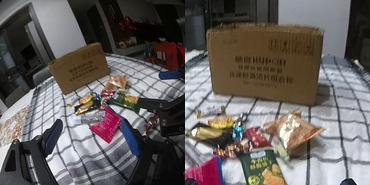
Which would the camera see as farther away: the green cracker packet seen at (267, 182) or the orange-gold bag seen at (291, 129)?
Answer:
orange-gold bag
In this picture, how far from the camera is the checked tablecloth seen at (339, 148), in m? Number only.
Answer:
0.259
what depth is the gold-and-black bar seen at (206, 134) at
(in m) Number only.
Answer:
0.264
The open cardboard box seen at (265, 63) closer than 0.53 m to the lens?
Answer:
Yes
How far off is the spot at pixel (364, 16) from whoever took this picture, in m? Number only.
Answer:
3.128
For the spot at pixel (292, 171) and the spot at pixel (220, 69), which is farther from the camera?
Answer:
spot at pixel (220, 69)
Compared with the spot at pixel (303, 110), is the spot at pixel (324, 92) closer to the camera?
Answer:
No
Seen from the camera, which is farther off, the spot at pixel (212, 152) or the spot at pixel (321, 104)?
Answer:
spot at pixel (321, 104)
